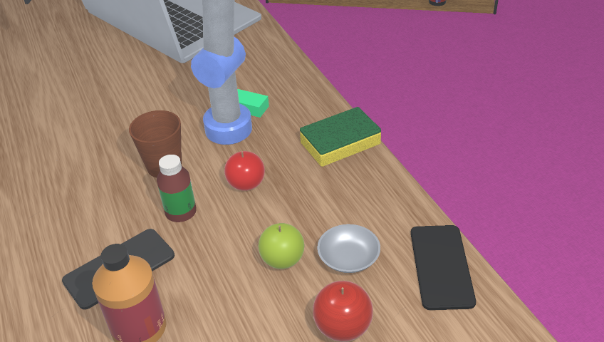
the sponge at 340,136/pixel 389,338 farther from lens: the sponge at 340,136
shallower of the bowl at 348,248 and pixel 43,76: the bowl at 348,248
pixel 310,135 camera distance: 112 centimeters
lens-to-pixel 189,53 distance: 135 centimeters
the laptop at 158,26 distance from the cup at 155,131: 28 centimeters
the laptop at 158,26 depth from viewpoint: 130 centimeters
